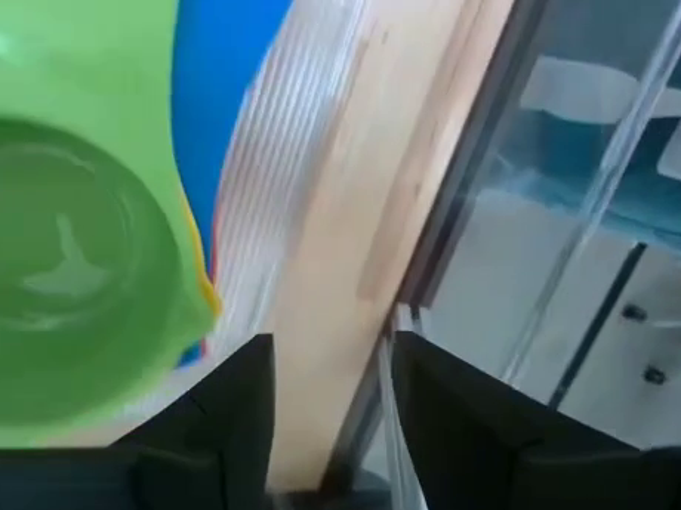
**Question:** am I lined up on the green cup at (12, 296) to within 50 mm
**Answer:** no

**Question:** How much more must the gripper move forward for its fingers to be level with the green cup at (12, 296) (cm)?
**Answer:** Close to 1.7 cm.

